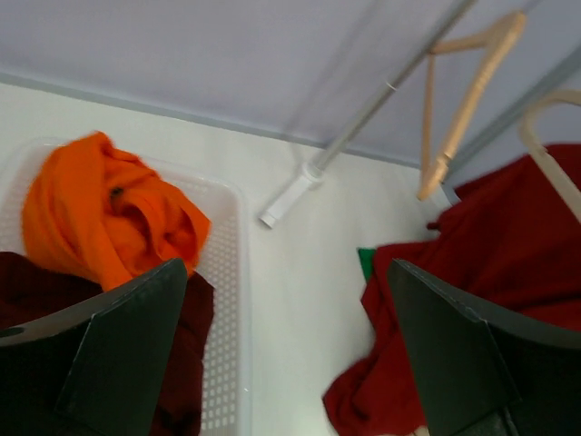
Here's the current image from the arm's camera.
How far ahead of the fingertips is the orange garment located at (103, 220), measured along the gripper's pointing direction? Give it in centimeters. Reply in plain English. Counting only the direction the gripper points, the orange garment located at (103, 220) is ahead of the jaw tips by 12.8 cm.
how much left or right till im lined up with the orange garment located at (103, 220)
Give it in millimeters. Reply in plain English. Taken left-right from the claw, the orange garment located at (103, 220) is located 172 mm to the left.
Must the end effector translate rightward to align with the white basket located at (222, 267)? no
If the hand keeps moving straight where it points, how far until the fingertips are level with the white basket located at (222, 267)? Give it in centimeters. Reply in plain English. The axial distance from the jaws to the white basket located at (222, 267) is 16.8 cm.
